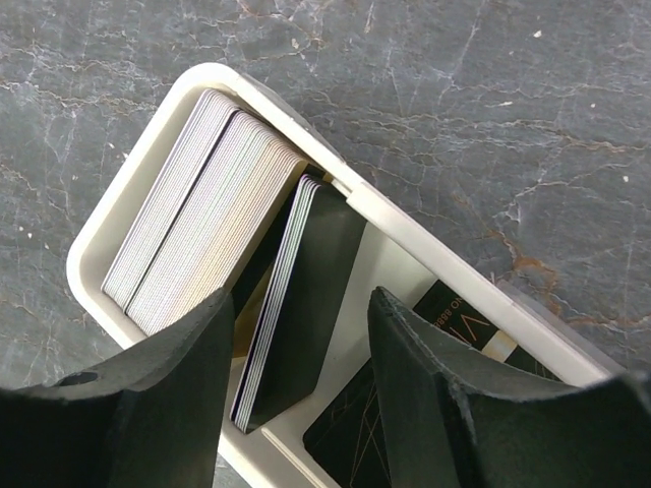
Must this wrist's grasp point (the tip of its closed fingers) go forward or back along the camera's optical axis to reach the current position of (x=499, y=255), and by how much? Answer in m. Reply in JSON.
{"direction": "forward", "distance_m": 0.027}

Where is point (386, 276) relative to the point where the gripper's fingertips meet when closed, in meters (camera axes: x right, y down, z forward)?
(0.034, -0.004, 0.038)

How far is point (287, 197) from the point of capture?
0.465ft

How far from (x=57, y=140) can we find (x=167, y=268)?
0.451 ft

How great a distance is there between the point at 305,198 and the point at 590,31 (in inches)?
4.95

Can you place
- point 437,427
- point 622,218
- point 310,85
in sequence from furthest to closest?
point 310,85, point 622,218, point 437,427

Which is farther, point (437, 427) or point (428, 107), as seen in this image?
point (428, 107)

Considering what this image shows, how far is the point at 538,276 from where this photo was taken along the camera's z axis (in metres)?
0.17

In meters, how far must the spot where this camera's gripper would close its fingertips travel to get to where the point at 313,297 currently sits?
0.01

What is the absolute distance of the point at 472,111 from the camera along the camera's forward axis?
0.18 meters

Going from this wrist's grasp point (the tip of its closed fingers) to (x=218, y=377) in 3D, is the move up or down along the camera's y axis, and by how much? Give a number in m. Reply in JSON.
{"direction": "down", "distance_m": 0.018}

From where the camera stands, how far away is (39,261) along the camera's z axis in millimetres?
236

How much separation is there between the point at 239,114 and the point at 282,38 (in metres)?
0.08

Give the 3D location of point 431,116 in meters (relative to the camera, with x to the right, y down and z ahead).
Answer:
(0.043, -0.052, 0.180)

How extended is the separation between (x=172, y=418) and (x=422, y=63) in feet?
0.53

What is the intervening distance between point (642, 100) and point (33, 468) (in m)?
0.20

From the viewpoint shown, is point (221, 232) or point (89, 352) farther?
point (89, 352)

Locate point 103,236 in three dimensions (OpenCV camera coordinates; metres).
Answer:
(-0.081, -0.003, 0.156)

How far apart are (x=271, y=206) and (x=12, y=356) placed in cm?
20.9

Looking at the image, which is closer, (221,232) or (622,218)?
(221,232)

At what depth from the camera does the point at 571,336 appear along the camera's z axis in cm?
16.7

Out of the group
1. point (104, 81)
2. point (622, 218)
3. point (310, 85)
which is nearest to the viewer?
point (622, 218)

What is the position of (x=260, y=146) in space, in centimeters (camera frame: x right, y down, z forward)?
(-2.1, -3.1, 13.9)

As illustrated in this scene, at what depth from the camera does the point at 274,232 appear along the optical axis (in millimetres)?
145

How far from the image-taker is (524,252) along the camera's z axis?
0.17 m

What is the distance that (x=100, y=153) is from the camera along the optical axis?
22.3 cm

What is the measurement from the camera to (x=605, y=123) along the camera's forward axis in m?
0.17
